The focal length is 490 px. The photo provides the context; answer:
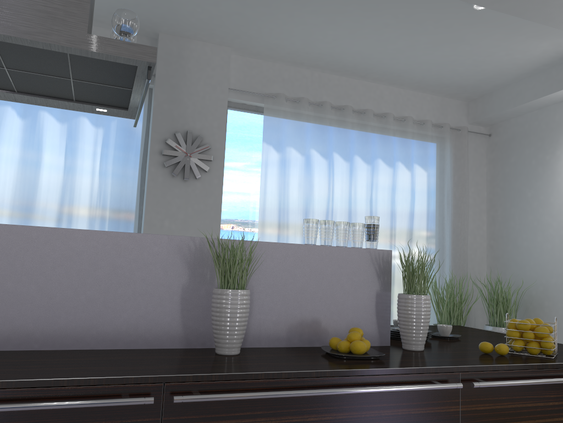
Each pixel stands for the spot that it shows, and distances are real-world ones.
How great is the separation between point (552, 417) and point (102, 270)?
1890 mm

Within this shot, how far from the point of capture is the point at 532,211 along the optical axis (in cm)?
574

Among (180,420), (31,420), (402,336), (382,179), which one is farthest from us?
(382,179)

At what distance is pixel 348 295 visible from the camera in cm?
223

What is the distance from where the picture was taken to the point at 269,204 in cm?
528

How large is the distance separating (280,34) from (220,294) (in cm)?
367

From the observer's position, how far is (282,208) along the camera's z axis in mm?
5324

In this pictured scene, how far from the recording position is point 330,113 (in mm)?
5619

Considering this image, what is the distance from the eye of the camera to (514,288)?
5.90 meters

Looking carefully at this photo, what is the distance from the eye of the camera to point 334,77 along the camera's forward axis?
19.0 feet

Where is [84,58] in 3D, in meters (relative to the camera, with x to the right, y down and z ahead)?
(-0.85, -0.65, 2.09)

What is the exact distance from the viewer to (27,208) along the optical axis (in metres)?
4.44

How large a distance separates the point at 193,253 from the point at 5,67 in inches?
49.1

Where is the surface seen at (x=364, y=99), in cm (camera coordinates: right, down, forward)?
(100, -136, 592)

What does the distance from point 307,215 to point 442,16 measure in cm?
238

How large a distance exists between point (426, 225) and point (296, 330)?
420 cm

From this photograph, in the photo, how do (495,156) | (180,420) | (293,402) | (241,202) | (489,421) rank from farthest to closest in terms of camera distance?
(495,156) > (241,202) > (489,421) > (293,402) > (180,420)

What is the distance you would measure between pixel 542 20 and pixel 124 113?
3235 mm

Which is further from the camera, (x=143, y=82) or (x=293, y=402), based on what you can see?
(x=143, y=82)

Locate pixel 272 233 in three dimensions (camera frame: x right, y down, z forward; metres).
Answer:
(-0.10, 0.24, 5.25)

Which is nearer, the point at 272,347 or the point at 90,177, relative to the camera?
the point at 272,347

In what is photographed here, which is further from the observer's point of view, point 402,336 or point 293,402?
point 402,336

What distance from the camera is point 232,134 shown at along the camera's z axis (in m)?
5.41
